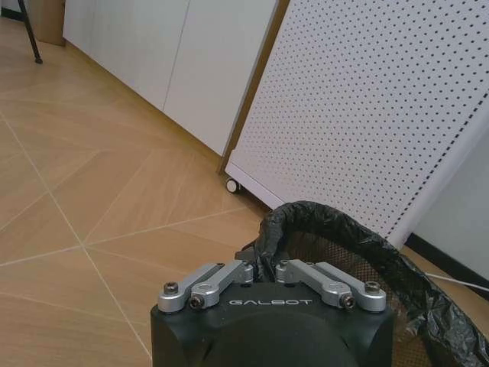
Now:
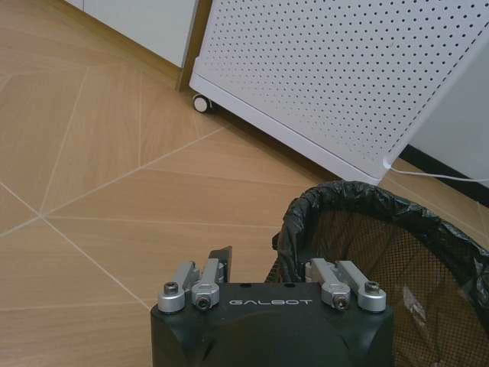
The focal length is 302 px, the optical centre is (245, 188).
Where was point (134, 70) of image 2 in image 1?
[187, 155]
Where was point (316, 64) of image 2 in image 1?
[321, 162]
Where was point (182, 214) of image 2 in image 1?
[187, 266]
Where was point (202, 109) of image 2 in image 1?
[232, 190]
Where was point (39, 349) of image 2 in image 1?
[47, 334]
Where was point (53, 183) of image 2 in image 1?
[99, 225]
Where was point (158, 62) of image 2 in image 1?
[206, 150]
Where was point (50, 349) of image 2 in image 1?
[54, 337]
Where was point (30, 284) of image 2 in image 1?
[58, 289]
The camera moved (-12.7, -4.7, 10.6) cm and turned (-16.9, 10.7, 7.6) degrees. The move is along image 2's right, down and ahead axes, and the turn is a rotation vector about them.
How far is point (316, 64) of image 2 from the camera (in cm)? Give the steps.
In image 1: (321, 162)
Lens distortion: small
Without the rotation = (321, 162) rotated by (16.9, -10.7, -7.6) degrees = (256, 62)
Shift in x = 256 - 316 = -60 px
Pixels from centre = 256 - 245 = 11 px
Depth = (focal length * move right - pixels from centre * move ahead) / shift = (302 * (-12.7) - 11 * 10.6) / (-60) = (-3835.4 - 116.6) / (-60) = -3952 / (-60) = 65.9 cm
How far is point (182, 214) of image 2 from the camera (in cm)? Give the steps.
In image 1: (187, 266)
Lens distortion: small
Without the rotation = (187, 266) rotated by (16.9, -10.7, -7.6) degrees = (134, 188)
Shift in x = 134 - 182 = -48 px
Pixels from centre = 134 - 245 = -111 px
Depth = (focal length * move right - pixels from centre * move ahead) / shift = (302 * (-12.7) - (-111) * 10.6) / (-48) = (-3835.4 - (-1176.6)) / (-48) = -2658.8 / (-48) = 55.4 cm
